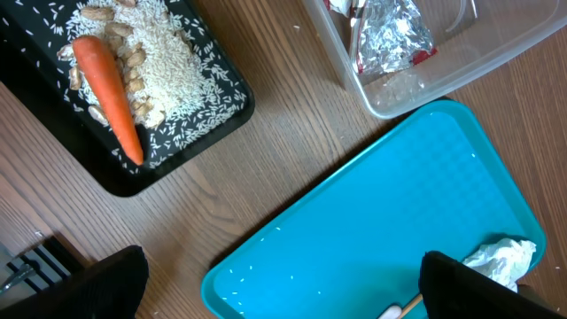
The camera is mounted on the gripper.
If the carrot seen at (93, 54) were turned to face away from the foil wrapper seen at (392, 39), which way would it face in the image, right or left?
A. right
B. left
B
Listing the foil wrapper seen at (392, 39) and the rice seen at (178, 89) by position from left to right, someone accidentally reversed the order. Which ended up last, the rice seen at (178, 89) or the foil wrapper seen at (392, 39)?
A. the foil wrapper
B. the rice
B
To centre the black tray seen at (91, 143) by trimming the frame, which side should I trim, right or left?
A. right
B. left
A
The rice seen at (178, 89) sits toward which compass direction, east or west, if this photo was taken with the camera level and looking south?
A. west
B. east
B
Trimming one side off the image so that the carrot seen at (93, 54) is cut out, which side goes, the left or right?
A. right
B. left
B
